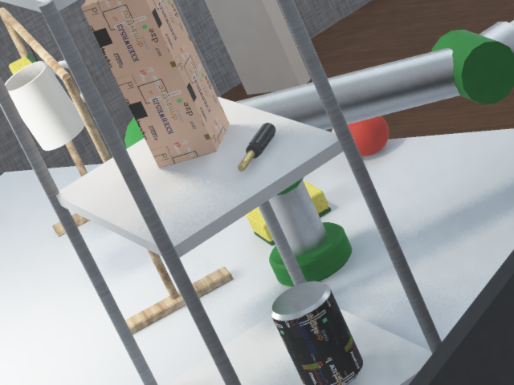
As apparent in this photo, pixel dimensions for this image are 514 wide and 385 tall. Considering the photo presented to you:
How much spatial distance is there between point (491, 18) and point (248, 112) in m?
2.98

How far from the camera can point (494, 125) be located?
450.1 cm

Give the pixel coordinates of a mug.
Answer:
[45,105]

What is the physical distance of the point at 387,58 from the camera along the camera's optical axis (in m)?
5.16

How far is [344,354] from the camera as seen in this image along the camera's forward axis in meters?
2.16

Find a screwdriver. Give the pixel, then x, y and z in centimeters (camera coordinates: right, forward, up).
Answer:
(258, 144), at (0.1, 207.5, 5.2)

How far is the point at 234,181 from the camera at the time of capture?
204.7 cm

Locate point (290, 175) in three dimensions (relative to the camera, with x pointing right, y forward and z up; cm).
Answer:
(3.5, 201.1, 1.8)

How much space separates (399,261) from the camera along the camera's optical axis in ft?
6.85

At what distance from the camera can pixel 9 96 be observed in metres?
2.18

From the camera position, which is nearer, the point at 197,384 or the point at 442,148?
the point at 197,384

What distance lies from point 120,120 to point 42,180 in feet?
10.09

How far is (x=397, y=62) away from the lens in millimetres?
2403

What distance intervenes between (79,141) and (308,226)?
9.324ft

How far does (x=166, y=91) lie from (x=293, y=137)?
152mm

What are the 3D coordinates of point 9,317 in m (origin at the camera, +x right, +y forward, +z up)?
(-0.358, 2.757, -0.180)

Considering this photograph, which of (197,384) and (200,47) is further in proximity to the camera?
(200,47)

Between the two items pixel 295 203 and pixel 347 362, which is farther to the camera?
pixel 295 203

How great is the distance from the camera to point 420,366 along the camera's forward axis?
2.14 metres
